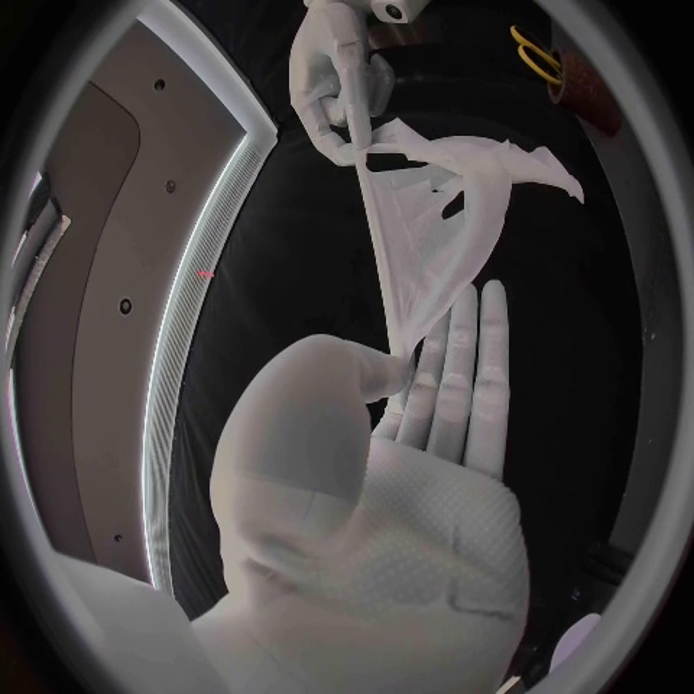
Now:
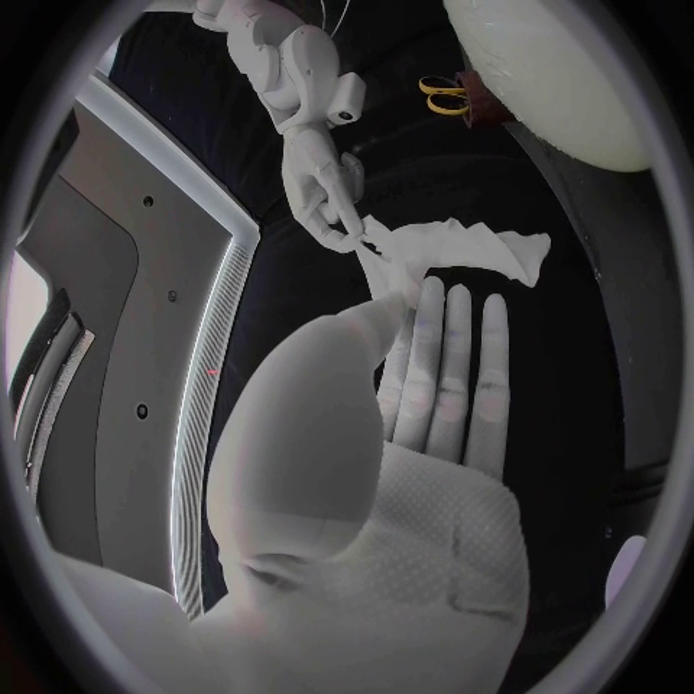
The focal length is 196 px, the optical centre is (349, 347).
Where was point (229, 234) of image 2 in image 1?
[242, 132]
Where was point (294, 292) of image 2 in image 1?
[303, 207]
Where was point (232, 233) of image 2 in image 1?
[246, 130]
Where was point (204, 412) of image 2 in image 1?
[189, 314]
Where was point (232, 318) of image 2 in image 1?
[231, 221]
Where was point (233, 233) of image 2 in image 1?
[247, 131]
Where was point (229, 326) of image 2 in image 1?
[227, 228]
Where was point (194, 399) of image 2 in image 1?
[181, 299]
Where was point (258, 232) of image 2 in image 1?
[275, 135]
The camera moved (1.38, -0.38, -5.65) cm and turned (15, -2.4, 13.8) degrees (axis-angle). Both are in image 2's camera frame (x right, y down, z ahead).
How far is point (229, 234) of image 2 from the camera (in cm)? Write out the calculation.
Same point in image 1: (242, 132)
Lens distortion: too large to triangulate
Estimated depth ≈ 121.8 cm
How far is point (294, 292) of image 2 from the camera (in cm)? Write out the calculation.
Same point in image 1: (303, 207)
Lens distortion: too large to triangulate
Estimated depth ≈ 96.0 cm
